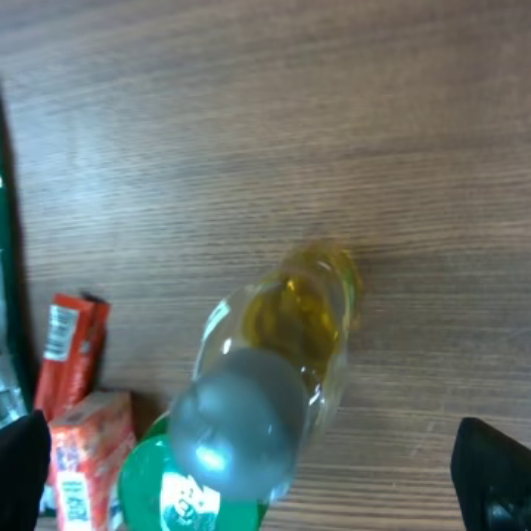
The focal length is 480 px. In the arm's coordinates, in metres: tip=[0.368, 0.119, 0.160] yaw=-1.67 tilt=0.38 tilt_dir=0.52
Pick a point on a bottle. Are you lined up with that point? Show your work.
Bottle: at (252, 410)
Going straight down, the gripper lands at: (258, 422)
Offset right in the image ≈ -0.001 m
Offset up in the image ≈ 0.002 m
Image right, in the arm's axes = (cos(yaw), sin(yaw)) = (cos(-1.67), sin(-1.67)) = (-0.099, -0.995)
Image up, in the arm's axes = (-sin(yaw), cos(yaw)) = (0.995, -0.099)
Move = offset right · image right + offset up · image up = -0.001 · (-0.099, -0.995) + 0.002 · (0.995, -0.099) = (0.002, 0.001) m
New position = tip + move = (0.368, 0.119) + (0.002, 0.001) = (0.370, 0.120) m
Distance to move = √(0.002² + 0.001²) = 0.002 m
Lined up (within 0.02 m)? 0.002 < 0.02, so yes
